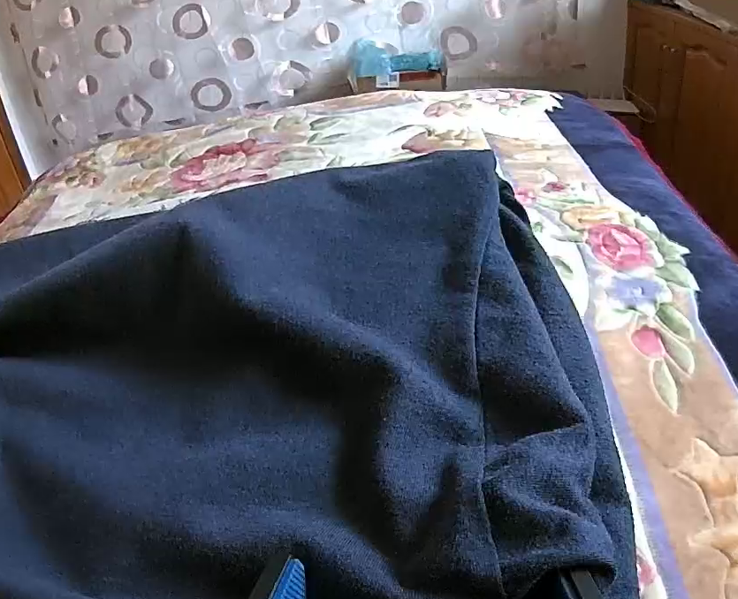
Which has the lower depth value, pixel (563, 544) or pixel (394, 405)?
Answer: Pixel (563, 544).
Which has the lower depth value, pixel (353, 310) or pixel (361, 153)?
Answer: Pixel (353, 310).
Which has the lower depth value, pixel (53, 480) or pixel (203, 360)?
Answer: Pixel (53, 480).
